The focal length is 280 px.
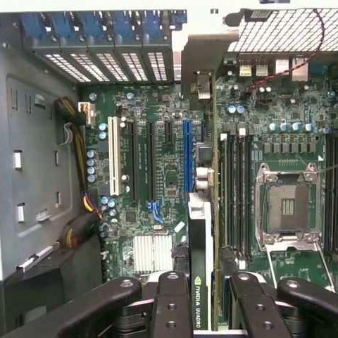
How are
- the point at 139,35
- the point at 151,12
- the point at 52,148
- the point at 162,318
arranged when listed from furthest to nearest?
1. the point at 52,148
2. the point at 139,35
3. the point at 151,12
4. the point at 162,318

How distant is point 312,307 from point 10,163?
196mm

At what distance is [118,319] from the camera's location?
0.094 m

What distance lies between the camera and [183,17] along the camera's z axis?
19.6 centimetres

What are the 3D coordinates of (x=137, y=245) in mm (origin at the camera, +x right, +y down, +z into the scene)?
(-36, 88, 320)

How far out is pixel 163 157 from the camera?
318 mm

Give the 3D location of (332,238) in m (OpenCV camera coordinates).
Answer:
(0.193, 0.082, 0.312)

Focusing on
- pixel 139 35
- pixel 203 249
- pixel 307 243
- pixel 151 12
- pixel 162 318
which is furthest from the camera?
pixel 307 243

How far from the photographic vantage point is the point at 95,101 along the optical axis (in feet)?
1.046

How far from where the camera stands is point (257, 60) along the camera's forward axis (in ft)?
0.952

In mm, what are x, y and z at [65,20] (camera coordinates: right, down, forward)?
(-70, -101, 193)

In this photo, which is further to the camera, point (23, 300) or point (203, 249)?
point (23, 300)

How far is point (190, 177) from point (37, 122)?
162 millimetres

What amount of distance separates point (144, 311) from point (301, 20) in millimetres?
226

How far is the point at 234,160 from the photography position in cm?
31.4

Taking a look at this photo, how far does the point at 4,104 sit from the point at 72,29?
0.228 ft

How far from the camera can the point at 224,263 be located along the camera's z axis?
0.422ft

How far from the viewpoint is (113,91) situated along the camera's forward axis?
0.318 m

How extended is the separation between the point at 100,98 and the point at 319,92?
0.819ft

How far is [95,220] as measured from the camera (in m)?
0.273

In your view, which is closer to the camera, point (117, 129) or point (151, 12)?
point (151, 12)

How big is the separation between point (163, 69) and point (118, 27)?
0.078 m
